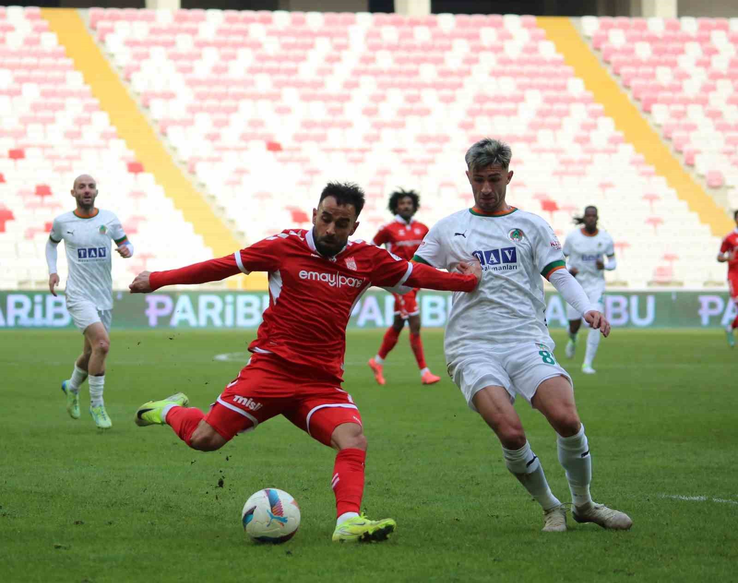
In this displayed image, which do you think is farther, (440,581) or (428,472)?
(428,472)

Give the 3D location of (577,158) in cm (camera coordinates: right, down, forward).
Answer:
(564, -359, 5856)

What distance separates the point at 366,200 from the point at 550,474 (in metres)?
41.2

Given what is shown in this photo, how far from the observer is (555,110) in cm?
6059

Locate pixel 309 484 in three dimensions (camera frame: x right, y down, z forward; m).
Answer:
(-0.37, 1.20, 13.45)

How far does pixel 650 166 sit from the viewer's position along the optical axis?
194 feet

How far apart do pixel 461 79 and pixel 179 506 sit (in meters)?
50.0

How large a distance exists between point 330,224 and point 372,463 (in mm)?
4743

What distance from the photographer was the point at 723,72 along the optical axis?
63594 mm

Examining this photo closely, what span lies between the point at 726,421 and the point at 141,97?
39.5 meters

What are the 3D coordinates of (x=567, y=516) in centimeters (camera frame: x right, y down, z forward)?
(108, 122, 1178)

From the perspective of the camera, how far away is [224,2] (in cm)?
7150

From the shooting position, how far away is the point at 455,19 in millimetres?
63969

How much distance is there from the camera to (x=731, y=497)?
12.5m

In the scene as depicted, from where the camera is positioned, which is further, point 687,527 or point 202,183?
point 202,183

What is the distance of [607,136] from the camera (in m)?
59.9

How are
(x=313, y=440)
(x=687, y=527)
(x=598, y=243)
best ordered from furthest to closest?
(x=598, y=243), (x=313, y=440), (x=687, y=527)

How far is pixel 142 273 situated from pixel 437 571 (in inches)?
101

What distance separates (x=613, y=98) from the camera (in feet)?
203

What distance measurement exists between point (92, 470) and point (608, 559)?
18.6 feet

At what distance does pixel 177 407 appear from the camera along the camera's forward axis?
11695 mm

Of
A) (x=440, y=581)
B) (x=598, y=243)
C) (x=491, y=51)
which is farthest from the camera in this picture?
(x=491, y=51)

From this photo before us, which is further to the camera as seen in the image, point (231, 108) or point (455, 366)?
point (231, 108)
